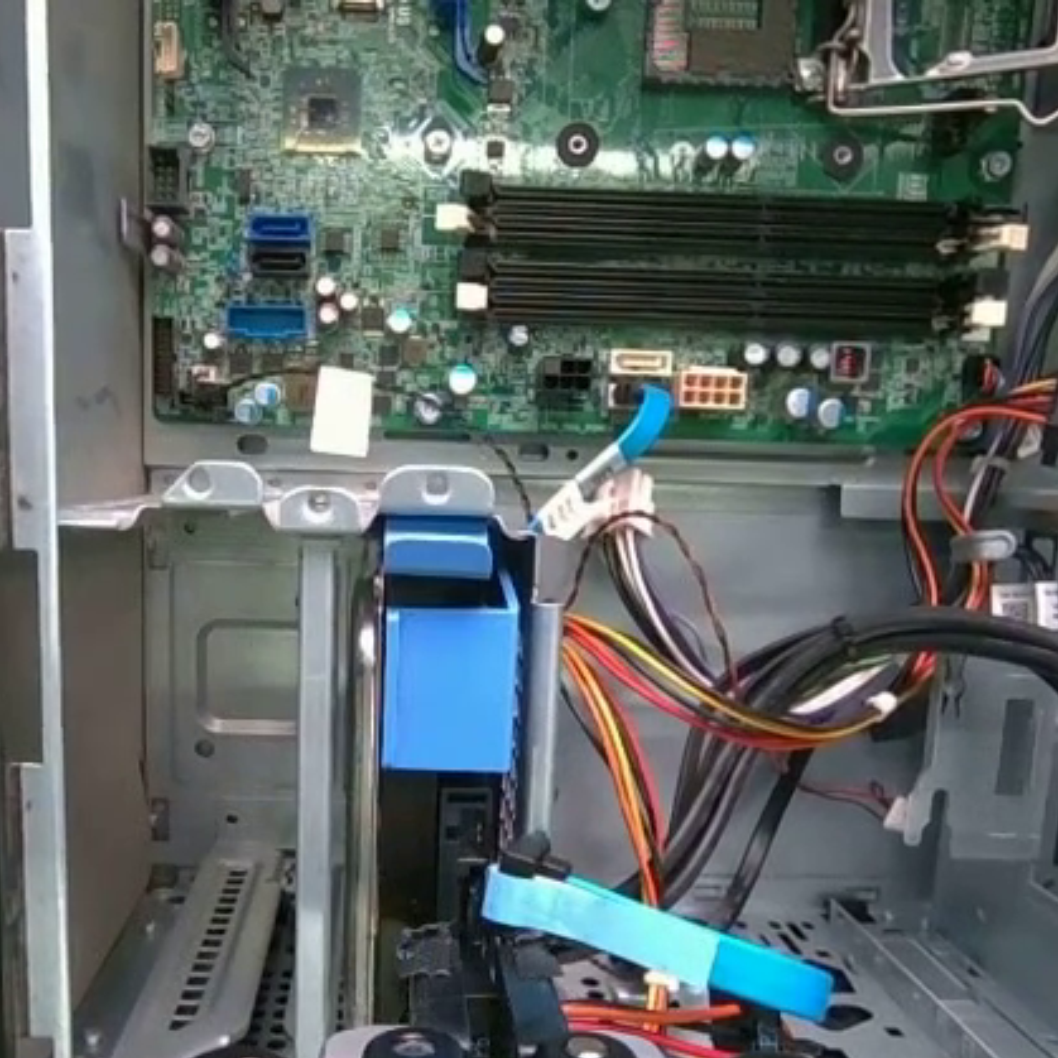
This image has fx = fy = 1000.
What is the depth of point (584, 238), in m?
0.283
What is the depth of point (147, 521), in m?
0.160
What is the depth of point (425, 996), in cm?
15.5
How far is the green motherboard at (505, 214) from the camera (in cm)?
28.3
